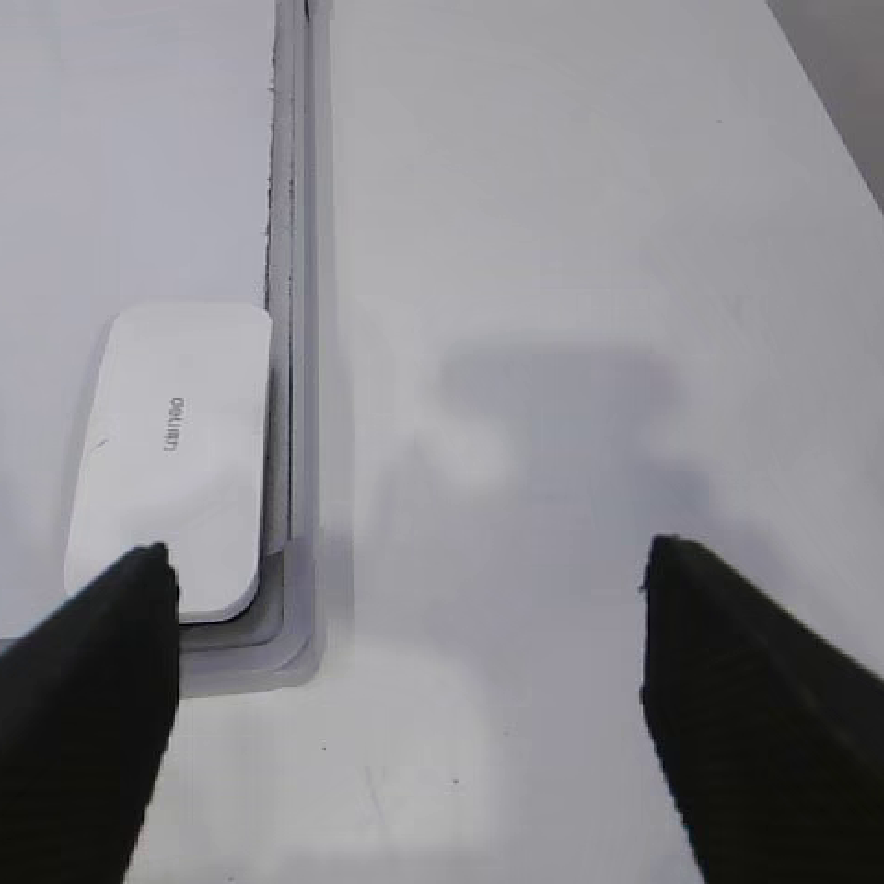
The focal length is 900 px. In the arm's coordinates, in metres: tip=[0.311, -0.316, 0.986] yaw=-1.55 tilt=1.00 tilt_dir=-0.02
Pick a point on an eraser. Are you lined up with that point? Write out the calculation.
Eraser: at (177, 452)
Where the gripper would land if it went straight down: (356, 824)
Error right in the image ≈ -0.064 m
Error up in the image ≈ 0.110 m
Image right, in the arm's axes = (cos(yaw), sin(yaw)) = (cos(-1.55), sin(-1.55)) = (0.021, -1.000)
Image up, in the arm's axes = (-sin(yaw), cos(yaw)) = (1.000, 0.021)
Move = error right × image right + error up × image up = -0.064 × (0.021, -1.000) + 0.110 × (1.000, 0.021) = (0.109, 0.066) m
Goal = tip + move = (0.311, -0.316) + (0.109, 0.066) = (0.420, -0.250) m
Length of the move = √(0.109² + 0.066²) = 0.127 m
Lined up (within 0.02 m)? 0.127 ≥ 0.02, so no
